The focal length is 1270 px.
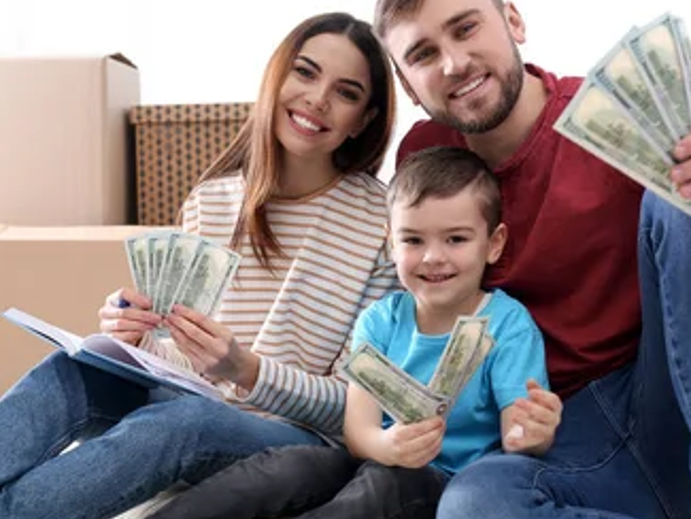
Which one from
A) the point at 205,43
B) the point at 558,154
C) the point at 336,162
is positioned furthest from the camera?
the point at 205,43

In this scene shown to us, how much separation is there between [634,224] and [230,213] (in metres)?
0.65

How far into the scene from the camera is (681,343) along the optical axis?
54.7 inches

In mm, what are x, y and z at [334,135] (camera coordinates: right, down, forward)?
(-16, -184, 1882)

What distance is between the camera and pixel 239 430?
166 centimetres

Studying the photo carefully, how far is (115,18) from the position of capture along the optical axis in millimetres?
4161

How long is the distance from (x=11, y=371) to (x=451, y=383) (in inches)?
72.8

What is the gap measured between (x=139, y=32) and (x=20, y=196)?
43.3 inches

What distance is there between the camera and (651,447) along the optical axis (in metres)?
1.54

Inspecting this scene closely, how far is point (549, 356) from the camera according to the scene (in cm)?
162

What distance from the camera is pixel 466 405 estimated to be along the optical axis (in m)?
1.60

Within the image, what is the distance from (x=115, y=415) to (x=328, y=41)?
2.05 feet

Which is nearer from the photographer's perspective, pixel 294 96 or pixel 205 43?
pixel 294 96

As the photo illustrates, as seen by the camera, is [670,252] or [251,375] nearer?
[670,252]

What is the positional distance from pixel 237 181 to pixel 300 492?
56cm

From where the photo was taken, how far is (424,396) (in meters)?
1.47

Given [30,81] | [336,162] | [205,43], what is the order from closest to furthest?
1. [336,162]
2. [30,81]
3. [205,43]

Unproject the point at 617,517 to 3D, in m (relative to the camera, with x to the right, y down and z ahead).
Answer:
(0.30, 0.29, 1.41)

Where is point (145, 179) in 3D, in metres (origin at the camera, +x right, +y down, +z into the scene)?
(-0.52, -0.21, 3.26)

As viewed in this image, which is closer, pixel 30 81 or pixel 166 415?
pixel 166 415

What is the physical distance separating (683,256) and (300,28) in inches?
29.9

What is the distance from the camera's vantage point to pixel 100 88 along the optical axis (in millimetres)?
3190

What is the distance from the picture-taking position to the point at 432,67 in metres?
1.65
